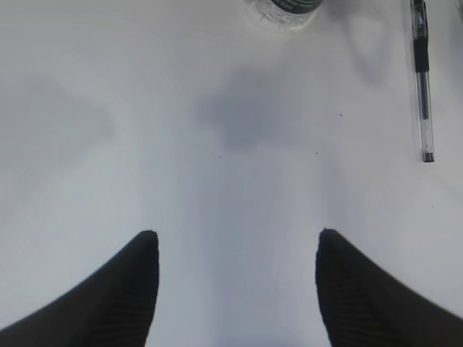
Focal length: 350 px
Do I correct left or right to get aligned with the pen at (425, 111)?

right

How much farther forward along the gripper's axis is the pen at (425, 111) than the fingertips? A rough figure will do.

23 centimeters

